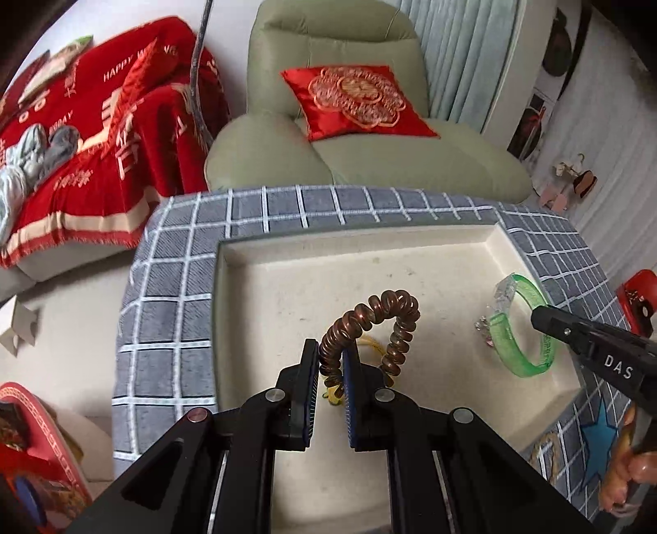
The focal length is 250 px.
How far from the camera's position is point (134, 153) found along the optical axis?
1.396 ft

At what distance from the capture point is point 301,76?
2.053ft

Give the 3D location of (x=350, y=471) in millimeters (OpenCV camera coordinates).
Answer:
(12, 118, 125)

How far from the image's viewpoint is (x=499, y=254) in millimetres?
238

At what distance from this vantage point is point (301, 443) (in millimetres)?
62

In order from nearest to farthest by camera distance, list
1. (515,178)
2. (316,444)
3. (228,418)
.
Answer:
(228,418)
(316,444)
(515,178)

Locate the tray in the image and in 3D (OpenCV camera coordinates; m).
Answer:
[263,246], at (-0.054, -0.027, 0.195)

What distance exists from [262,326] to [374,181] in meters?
0.417

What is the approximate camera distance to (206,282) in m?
0.196

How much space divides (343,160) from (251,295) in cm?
44.8

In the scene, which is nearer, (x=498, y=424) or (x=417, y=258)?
(x=498, y=424)

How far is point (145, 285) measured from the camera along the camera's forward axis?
0.179 meters

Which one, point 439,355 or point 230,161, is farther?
point 230,161

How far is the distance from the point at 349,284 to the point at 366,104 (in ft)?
2.170

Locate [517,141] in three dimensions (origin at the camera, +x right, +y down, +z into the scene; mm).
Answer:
(1164, -872, 1089)

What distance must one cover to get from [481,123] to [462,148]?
0.412 metres

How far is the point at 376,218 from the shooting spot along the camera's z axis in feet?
0.881

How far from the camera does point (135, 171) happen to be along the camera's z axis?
451 millimetres

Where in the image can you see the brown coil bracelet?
(366, 325)
